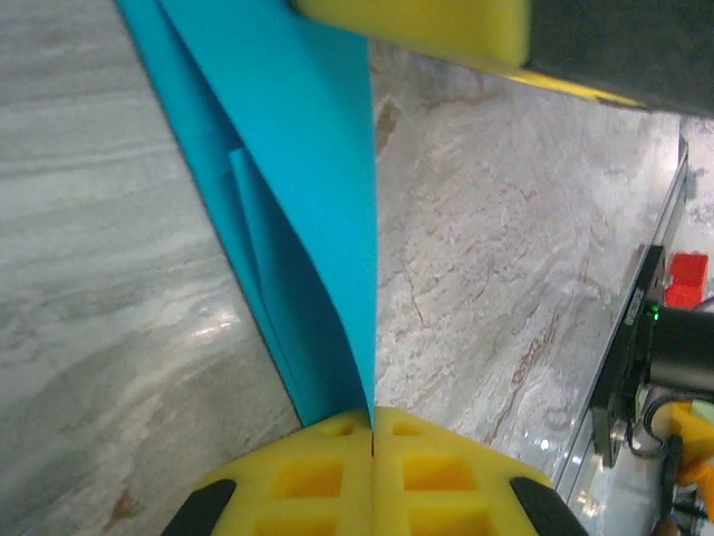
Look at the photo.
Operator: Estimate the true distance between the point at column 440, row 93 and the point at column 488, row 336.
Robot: 8.0 cm
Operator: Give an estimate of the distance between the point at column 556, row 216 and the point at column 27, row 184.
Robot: 18.3 cm
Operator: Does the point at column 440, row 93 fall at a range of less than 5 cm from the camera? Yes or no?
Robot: no
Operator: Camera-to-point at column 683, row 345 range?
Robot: 29.7 cm
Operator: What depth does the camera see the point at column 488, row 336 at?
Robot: 14.7 cm
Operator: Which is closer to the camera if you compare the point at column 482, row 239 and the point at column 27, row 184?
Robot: the point at column 27, row 184
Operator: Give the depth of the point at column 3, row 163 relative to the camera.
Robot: 4.8 cm
